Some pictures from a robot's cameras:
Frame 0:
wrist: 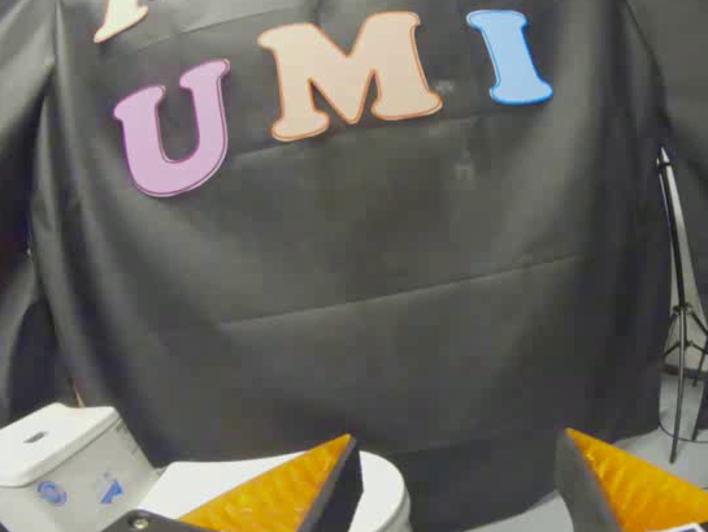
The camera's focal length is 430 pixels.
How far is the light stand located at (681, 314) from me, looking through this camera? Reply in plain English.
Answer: Roughly 35.4 inches.
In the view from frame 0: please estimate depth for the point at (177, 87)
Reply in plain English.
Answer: About 35.2 inches.
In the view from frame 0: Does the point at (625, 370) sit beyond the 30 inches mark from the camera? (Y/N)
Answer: Y
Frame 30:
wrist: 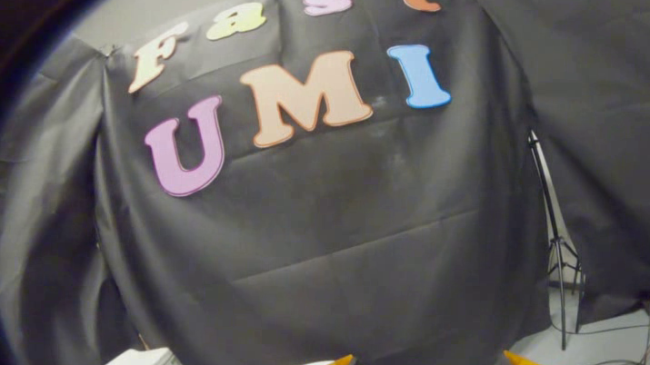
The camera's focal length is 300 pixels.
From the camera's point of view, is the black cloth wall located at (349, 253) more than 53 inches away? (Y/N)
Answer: N
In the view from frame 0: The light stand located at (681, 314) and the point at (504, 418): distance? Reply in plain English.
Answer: About 23.5 inches, straight-line.
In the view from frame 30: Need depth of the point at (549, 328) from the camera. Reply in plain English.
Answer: Maybe 35.5 inches.
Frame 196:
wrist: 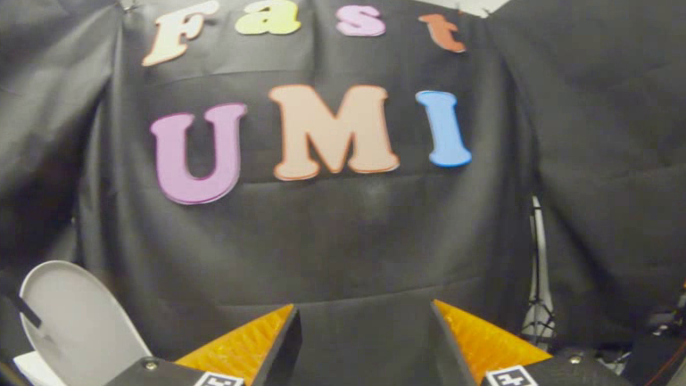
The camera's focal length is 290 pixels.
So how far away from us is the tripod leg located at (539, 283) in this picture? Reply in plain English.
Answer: 36.7 inches, roughly.
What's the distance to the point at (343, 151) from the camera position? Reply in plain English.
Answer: It's 34.6 inches away.
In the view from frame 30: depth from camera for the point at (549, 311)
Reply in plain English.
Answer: About 34.9 inches.
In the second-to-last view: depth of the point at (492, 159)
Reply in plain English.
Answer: Its depth is about 34.5 inches.
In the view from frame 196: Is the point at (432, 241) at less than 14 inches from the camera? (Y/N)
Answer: N
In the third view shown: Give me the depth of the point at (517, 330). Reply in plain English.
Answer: I'd estimate 34.8 inches.
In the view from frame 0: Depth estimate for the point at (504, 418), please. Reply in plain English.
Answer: 35.8 inches, roughly.
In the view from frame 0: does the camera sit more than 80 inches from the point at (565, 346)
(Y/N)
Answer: N
